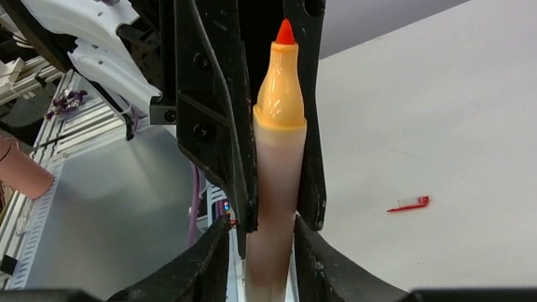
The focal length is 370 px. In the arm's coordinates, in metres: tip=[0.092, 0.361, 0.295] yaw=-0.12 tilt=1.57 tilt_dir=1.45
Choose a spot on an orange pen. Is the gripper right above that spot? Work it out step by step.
Orange pen: pixel (279, 111)
Where the gripper would land: (261, 226)
Error right in the picture ≈ 0.027 m
Error up in the picture ≈ -0.005 m, ignoring height (the point only appears above the landing spot because of the viewpoint)
Picture right, in the arm's axes = (cos(yaw), sin(yaw)) = (cos(-0.12), sin(-0.12)) = (0.993, -0.120)
Picture up, in the arm's axes = (-sin(yaw), cos(yaw)) = (0.120, 0.993)
Move = error right × picture right + error up × picture up = 0.027 × (0.993, -0.120) + (-0.005) × (0.120, 0.993) = (0.026, -0.008) m
Goal = tip + move = (0.092, 0.361) + (0.026, -0.008) = (0.118, 0.353) m
Length of the move = √(0.026² + (-0.008)²) = 0.027 m
Lined up (within 0.02 m)? 0.027 ≥ 0.02, so no
